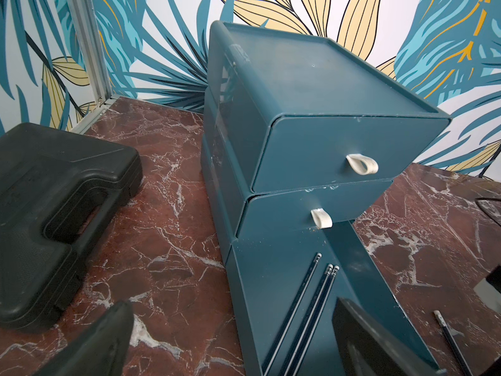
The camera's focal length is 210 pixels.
The gap between the jaw tips and the black plastic case near x=13, y=202 is about 287 mm.
